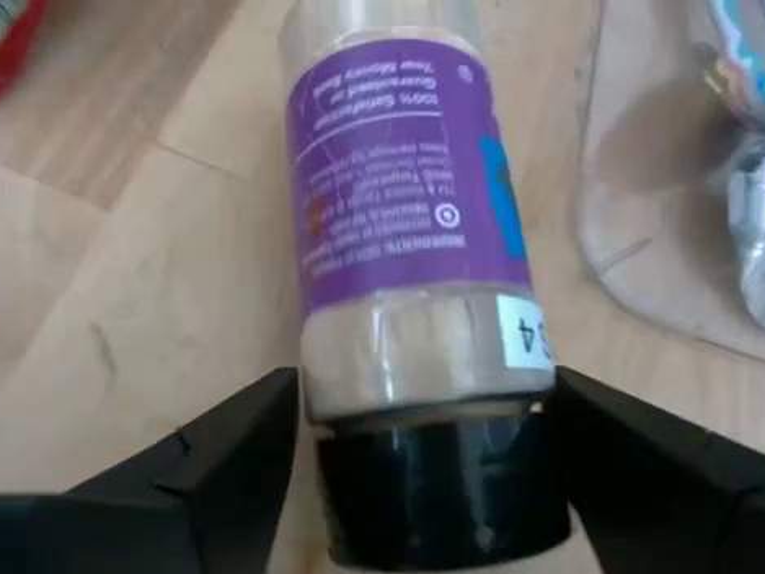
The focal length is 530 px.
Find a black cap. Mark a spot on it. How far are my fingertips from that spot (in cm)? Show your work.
Where the fingertips would meet: pixel (418, 389), depth ≈ 10.9 cm
Black cap: pixel (447, 503), depth ≈ 7.8 cm
Forward = object depth - fingertip depth = 7.8 - 10.9 = -3.1 cm
Right of the fingertips ≈ 0.1 cm
Down from the fingertips ≈ 1.2 cm
Total distance = √(forward² + right² + down²) = √((-3.1)² + 0.1² + 1.2²) = 3.3 cm
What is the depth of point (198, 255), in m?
0.13
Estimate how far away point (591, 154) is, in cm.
16.6
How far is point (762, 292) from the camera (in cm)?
15.6
